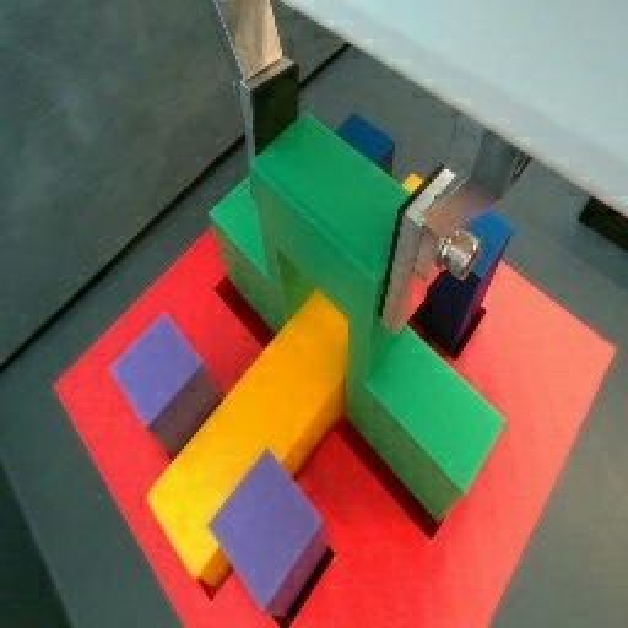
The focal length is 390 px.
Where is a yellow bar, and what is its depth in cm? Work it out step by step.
Pixel: (293, 393)
Endpoints: (218, 408), (300, 466)
Apparent size = sqrt((300 - 218)^2 + (466 - 408)^2) = 100 px
Physical size: about 4.6 cm
Distance = focal length * physical size / apparent size = 390 * 4.6 / 100 = 17.9 cm
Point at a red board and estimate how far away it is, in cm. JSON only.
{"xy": [540, 364], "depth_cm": 21.0}
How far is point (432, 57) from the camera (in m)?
0.066
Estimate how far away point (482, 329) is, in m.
0.221
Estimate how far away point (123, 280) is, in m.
0.324
